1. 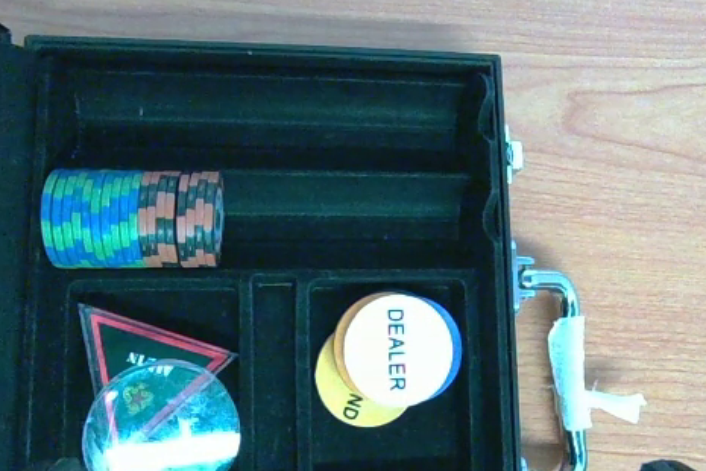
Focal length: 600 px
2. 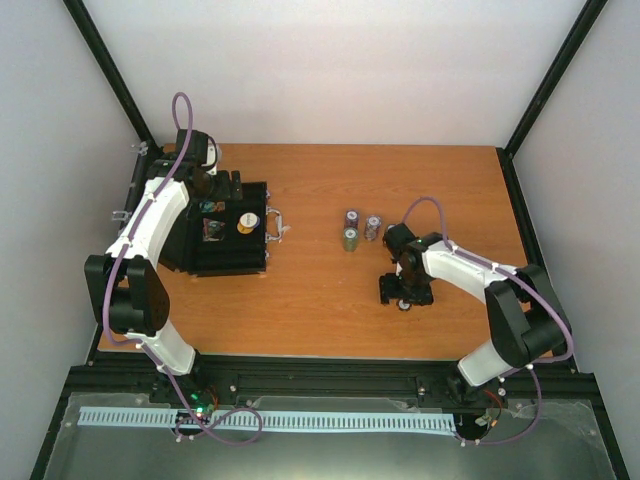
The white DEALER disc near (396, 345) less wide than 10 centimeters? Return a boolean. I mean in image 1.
True

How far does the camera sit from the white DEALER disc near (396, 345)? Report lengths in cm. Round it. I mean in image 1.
The camera is 25 centimeters from the white DEALER disc near (396, 345).

